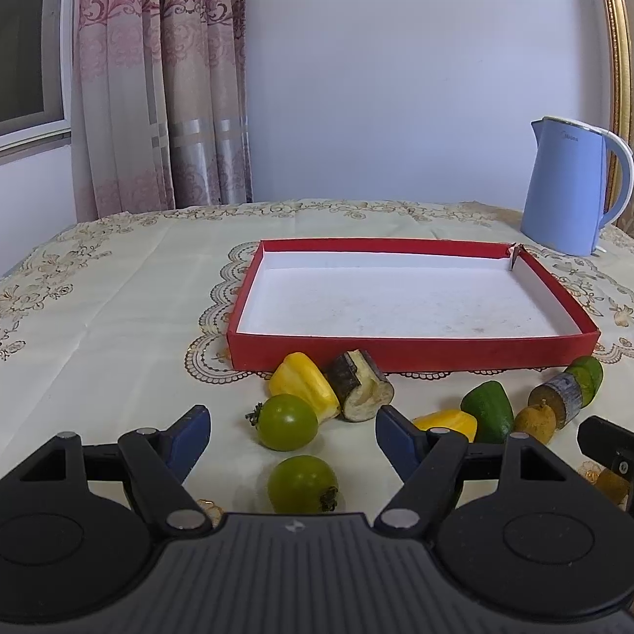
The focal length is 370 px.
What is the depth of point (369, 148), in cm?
112.5
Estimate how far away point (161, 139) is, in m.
0.81
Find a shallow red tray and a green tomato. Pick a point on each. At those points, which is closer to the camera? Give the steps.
Shallow red tray: pixel (414, 349), depth ≈ 24.5 cm
Green tomato: pixel (287, 422), depth ≈ 19.6 cm
Compare the depths: 19.6 < 24.5
Closer to the camera: green tomato
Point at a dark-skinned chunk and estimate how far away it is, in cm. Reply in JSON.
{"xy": [357, 390], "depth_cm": 21.3}
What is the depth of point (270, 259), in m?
0.41
